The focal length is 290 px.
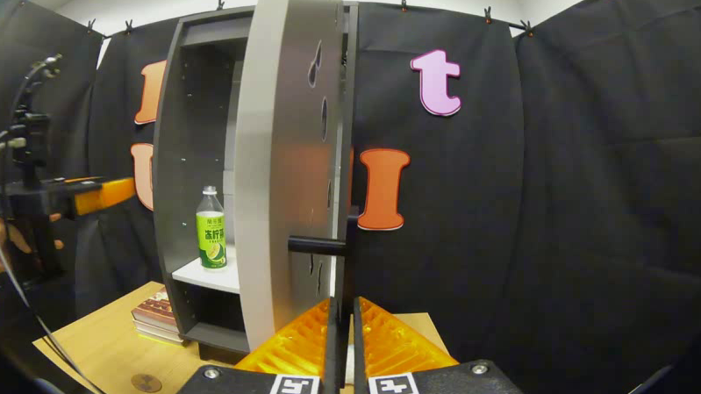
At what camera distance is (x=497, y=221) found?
38.68 inches

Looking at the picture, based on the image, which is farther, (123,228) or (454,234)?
(454,234)

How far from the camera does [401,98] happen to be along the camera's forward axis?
97.2cm

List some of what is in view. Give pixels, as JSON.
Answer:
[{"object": "coaster", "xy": [146, 381]}, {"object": "table", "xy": [104, 358]}, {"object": "door handle", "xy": [319, 245]}]

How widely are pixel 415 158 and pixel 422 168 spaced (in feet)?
0.157

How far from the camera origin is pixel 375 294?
42.57 inches

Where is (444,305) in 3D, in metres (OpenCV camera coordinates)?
(0.388, 0.520, 1.049)

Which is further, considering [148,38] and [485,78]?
[485,78]

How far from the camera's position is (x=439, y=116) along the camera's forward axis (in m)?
0.976

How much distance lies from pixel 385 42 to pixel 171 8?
3.288 feet

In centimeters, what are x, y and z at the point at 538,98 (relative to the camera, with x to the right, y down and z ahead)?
(71.3, -39.6, 82.5)

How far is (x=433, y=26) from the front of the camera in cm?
93.9

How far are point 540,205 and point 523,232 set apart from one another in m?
0.145

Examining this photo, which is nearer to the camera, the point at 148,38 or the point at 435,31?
the point at 148,38

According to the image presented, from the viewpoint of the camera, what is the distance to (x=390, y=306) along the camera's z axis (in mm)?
1077

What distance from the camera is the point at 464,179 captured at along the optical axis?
99.1 centimetres

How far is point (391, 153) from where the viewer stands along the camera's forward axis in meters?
1.007

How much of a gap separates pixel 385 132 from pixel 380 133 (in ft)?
0.069
